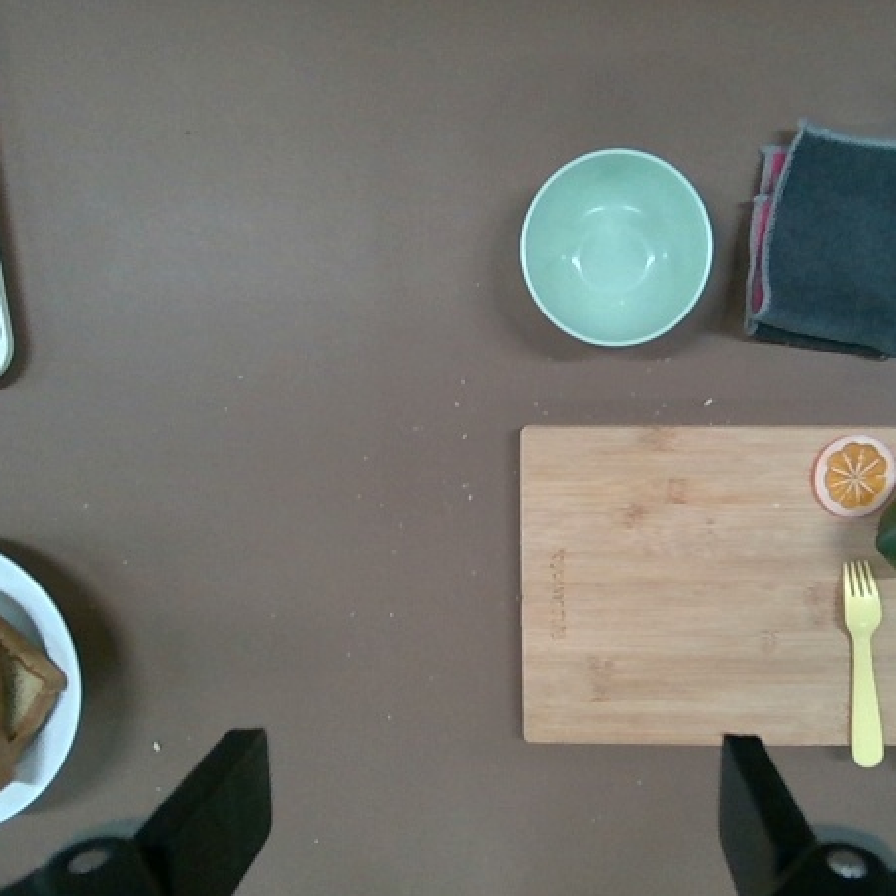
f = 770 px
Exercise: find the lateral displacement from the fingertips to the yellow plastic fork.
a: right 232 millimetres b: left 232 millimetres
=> a
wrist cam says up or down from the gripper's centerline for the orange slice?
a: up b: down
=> a
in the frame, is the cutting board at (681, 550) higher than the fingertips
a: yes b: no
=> a
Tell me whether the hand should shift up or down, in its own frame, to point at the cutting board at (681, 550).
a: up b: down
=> b
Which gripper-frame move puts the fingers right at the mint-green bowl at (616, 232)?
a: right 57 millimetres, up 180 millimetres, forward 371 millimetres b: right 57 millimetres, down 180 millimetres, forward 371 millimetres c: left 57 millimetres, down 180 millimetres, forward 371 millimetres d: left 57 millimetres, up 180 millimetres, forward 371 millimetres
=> a
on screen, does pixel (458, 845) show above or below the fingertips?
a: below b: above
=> a
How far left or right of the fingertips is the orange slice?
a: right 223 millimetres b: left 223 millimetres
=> a
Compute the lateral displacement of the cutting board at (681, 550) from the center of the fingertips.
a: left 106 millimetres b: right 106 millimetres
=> b
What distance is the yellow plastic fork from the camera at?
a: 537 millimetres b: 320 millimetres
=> a
